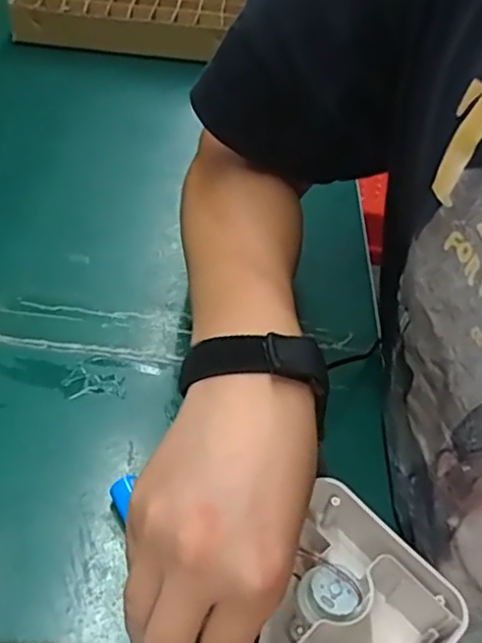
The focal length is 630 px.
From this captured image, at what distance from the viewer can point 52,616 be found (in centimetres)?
32.6

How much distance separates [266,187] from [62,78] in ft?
1.480

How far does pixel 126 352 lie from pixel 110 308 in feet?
0.149

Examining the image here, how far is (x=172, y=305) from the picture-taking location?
487 millimetres

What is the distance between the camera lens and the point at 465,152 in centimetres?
26.2

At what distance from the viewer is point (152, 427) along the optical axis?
16.08 inches

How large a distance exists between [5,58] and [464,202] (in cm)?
65.7

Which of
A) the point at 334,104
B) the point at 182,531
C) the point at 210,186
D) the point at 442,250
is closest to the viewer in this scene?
the point at 182,531

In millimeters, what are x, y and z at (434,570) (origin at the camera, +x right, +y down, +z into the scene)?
(96, 124, 326)

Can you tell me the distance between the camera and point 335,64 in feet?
1.002

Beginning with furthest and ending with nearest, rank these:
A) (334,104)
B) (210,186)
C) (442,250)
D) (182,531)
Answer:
1. (210,186)
2. (334,104)
3. (442,250)
4. (182,531)

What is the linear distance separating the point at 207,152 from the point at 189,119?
0.320 meters

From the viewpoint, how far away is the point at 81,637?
32.2cm

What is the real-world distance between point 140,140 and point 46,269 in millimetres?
255

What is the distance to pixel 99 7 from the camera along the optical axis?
748 millimetres

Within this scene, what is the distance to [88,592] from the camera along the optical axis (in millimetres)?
336

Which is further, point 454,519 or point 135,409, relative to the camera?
point 135,409

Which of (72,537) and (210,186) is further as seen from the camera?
(210,186)

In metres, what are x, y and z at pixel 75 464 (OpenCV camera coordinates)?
(-0.102, 0.088, 0.385)

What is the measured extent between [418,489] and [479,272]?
0.135 meters

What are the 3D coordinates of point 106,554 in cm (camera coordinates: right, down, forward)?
(-7.5, 13.0, 35.1)

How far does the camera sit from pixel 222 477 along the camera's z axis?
0.256 m

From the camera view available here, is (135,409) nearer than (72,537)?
No
